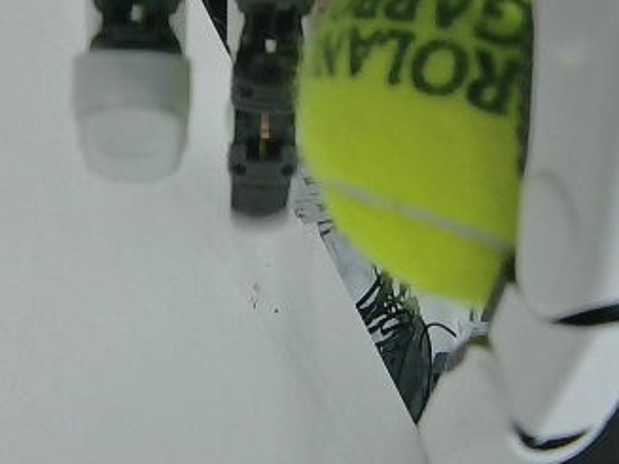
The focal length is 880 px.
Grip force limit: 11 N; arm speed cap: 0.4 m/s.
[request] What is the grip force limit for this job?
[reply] The grip force limit is 11 N.
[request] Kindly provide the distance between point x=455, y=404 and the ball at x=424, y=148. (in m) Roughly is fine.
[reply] About 0.04 meters, straight-line.
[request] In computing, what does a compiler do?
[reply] A compiler translates source code written by a programmer into a lower-level form, such as machine code, that a computer can run.
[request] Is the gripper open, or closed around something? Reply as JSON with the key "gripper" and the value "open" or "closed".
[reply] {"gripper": "closed"}
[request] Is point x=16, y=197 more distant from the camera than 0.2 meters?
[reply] yes
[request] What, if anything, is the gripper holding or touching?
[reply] A yellow-green tennis ball
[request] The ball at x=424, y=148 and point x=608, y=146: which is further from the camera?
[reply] It's the ball at x=424, y=148.
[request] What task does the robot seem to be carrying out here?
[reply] The robot seems to be grasping and holding a tennis ball.
